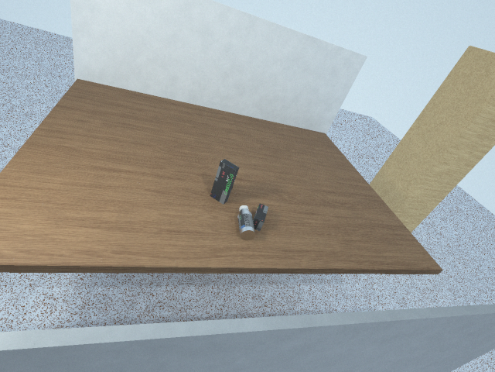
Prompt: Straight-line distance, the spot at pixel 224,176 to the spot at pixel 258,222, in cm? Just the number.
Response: 18.2

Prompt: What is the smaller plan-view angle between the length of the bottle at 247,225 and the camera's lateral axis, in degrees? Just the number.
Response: 83

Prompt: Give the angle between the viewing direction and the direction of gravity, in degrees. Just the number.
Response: 56

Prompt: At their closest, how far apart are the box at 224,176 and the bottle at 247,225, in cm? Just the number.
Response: 5.6

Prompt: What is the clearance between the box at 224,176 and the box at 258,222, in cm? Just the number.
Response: 10.5

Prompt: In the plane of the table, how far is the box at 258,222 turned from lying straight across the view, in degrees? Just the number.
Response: 77

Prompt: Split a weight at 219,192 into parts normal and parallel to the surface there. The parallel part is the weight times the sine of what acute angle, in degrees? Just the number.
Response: 90

